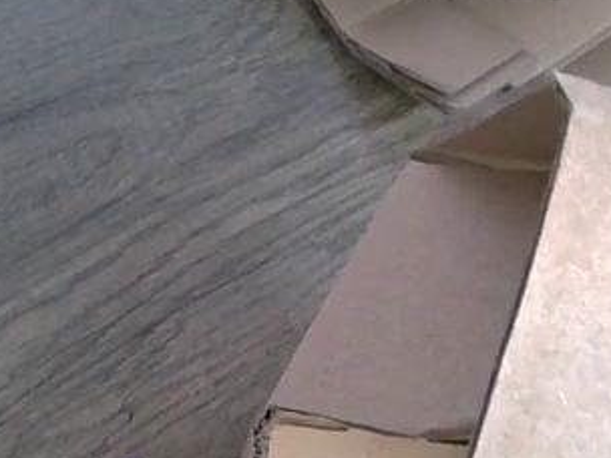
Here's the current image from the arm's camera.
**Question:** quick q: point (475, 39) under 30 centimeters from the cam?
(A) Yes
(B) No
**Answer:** (B) No

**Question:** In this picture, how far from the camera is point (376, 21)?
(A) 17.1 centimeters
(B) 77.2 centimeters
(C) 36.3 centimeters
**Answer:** (C) 36.3 centimeters

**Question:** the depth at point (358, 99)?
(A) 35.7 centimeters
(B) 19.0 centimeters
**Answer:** (A) 35.7 centimeters

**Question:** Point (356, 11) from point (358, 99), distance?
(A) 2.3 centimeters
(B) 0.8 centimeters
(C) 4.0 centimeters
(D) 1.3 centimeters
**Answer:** (C) 4.0 centimeters

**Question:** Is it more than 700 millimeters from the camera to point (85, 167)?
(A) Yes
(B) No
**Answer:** (B) No

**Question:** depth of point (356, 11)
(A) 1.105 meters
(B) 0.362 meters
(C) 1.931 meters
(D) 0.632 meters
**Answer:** (B) 0.362 meters

